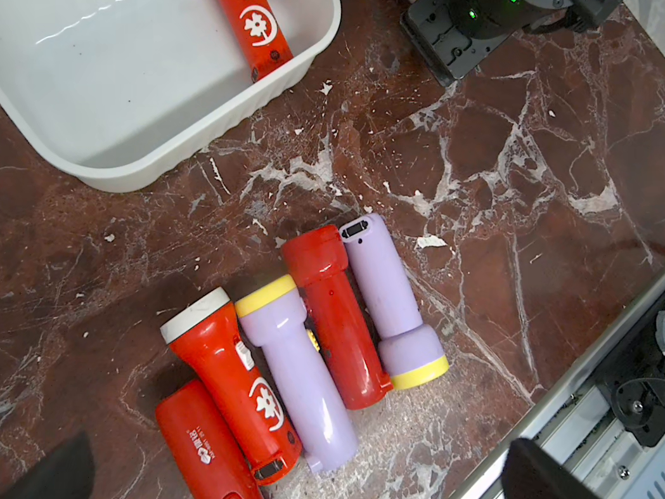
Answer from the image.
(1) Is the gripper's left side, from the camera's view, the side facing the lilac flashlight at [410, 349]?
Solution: no
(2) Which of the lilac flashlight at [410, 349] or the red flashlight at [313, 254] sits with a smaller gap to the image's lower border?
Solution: the lilac flashlight
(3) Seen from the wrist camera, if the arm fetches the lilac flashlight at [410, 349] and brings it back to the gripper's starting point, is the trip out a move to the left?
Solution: no
